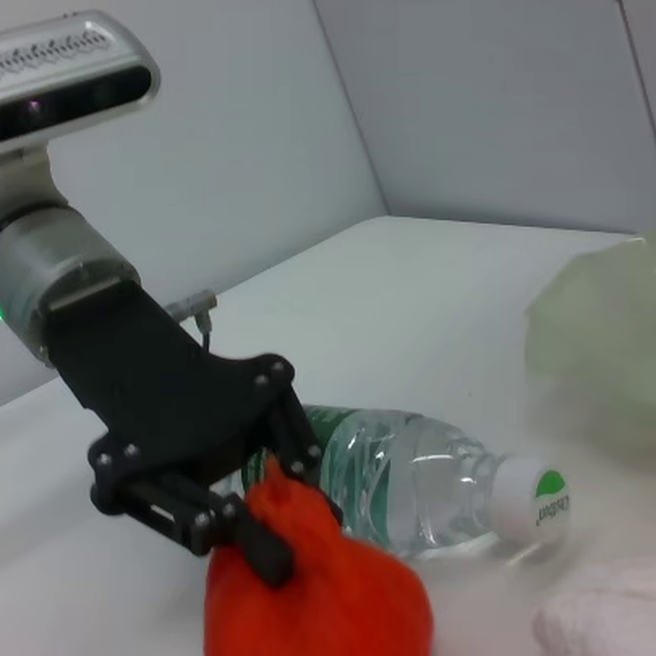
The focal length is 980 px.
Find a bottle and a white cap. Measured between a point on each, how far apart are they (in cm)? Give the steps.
Bottle: pixel (417, 486), depth: about 40.6 cm
White cap: pixel (528, 489), depth: about 37.6 cm
Offset across the image: about 3.9 cm
Depth offset = 40.6 - 37.6 = 3.0 cm
Total distance = sqrt(offset across the image^2 + depth offset^2) = sqrt(3.9^2 + 3.0^2) = 4.9 cm
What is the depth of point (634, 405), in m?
0.393
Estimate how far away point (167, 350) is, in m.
0.381
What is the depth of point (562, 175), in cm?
73.6
